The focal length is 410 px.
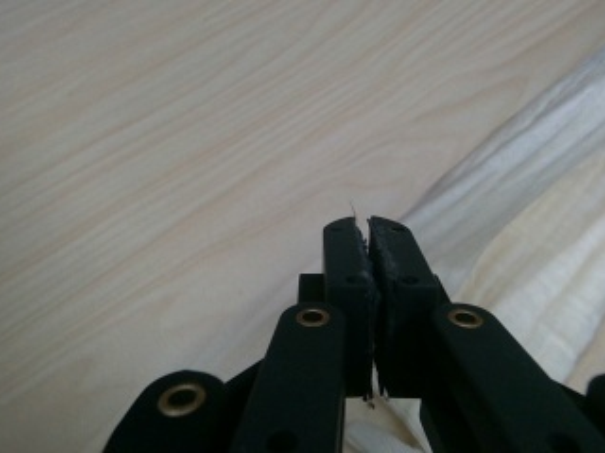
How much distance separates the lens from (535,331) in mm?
150

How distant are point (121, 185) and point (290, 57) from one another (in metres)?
0.124

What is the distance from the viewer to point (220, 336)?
167 millimetres

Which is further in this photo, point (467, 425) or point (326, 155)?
point (326, 155)

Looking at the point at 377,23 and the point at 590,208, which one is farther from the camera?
the point at 377,23

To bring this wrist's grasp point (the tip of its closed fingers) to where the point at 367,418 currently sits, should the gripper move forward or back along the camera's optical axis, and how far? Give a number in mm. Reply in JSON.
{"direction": "forward", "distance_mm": 21}

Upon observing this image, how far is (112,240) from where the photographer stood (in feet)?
0.653

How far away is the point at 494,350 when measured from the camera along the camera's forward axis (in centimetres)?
6.2

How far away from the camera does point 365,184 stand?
0.641 feet

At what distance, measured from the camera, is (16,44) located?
0.968 ft

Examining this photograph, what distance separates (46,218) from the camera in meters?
0.212

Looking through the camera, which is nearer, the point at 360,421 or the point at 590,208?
the point at 360,421

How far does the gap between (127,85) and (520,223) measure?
234mm

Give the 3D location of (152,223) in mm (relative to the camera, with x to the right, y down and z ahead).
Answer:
(-71, -1, 201)

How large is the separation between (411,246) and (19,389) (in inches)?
6.62

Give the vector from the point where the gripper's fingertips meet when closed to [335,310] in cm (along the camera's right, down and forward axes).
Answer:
(-1.0, 0.8, -3.7)

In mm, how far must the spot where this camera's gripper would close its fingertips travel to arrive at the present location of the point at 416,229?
73

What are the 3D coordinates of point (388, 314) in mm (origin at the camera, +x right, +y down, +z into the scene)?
(17, 17, 79)

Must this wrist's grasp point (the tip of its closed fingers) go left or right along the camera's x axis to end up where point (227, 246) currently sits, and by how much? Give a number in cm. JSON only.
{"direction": "left", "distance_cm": 5.0}

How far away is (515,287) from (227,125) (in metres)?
0.164

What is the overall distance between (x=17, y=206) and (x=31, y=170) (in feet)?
0.076

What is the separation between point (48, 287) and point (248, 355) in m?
0.101

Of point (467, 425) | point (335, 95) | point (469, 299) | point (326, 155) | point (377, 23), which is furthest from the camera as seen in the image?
point (377, 23)

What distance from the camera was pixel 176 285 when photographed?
0.182m

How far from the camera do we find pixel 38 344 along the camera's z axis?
7.00 inches

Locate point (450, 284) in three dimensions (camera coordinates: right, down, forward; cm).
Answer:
(6.1, 2.3, 16.4)

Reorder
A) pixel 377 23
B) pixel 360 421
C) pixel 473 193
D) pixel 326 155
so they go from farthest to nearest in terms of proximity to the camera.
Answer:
pixel 377 23
pixel 326 155
pixel 473 193
pixel 360 421
